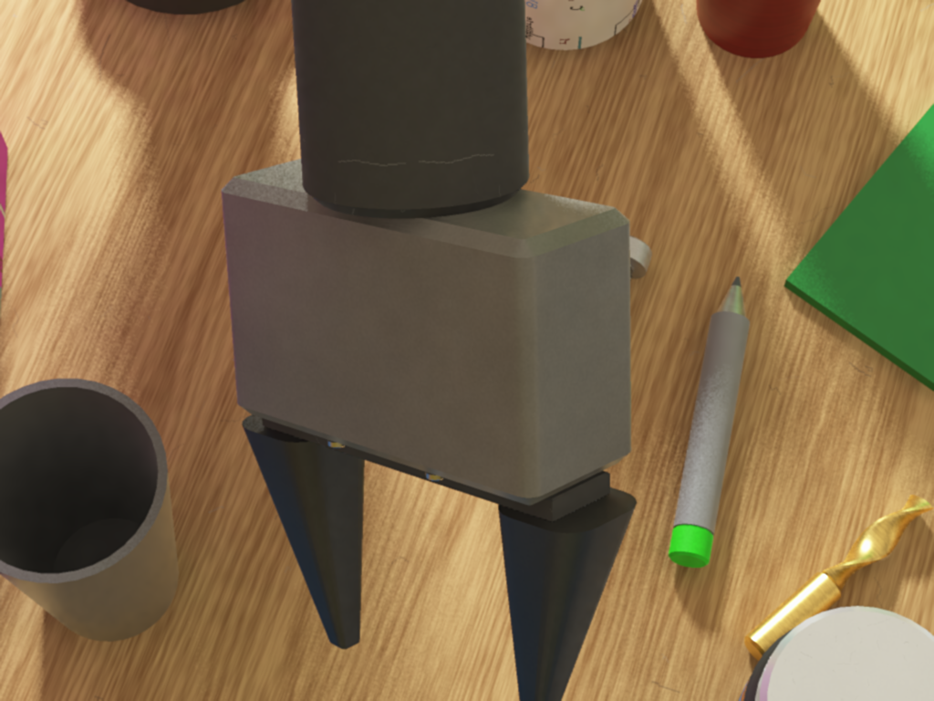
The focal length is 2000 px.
Operator: I'd like to know the distance between point (x=52, y=425) and point (x=312, y=247). [centimeters] Format: JSON
Robot: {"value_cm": 20.7}
Operator: From the camera's point of view, which is nearer: the cup near (x=86, y=507) or point (x=396, y=89)? Format: JSON
Robot: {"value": "point (x=396, y=89)"}
Operator: In the actual world, the cup near (x=86, y=507) is how far from the marker near (x=710, y=433) (centimeters)? Format: JSON
Robot: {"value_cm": 22.6}
Operator: Compute the norm of the vector from point (x=72, y=385) to point (x=191, y=652). [centimeters] Format: JSON
Robot: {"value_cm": 12.2}
Operator: What distance is the marker near (x=710, y=433) from the camera at (centimeters)? Format: JSON
Robot: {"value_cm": 72.4}
Operator: I want to know how far point (x=786, y=616) is from the camera. [centimeters] Format: JSON
Robot: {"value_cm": 69.9}
